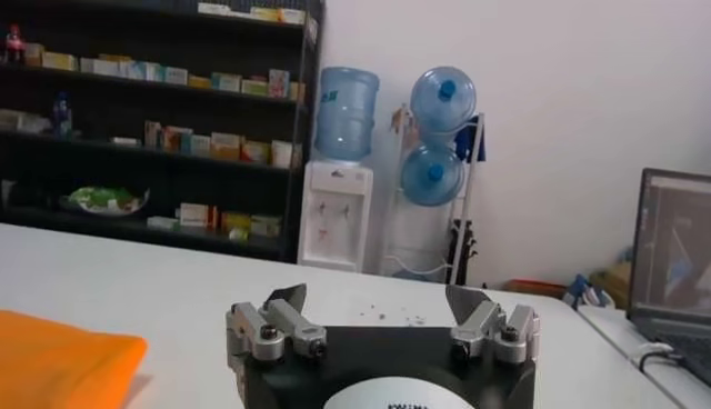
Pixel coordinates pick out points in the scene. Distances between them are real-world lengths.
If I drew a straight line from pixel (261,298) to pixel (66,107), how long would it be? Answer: About 185 centimeters.
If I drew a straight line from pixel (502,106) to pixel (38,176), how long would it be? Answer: About 250 centimeters.
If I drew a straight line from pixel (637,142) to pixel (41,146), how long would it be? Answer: About 312 centimeters.
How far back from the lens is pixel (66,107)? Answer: That's 175 centimeters.
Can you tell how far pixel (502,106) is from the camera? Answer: The camera is 185 centimeters from pixel (502,106).
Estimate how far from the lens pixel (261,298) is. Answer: 55 centimeters or so.
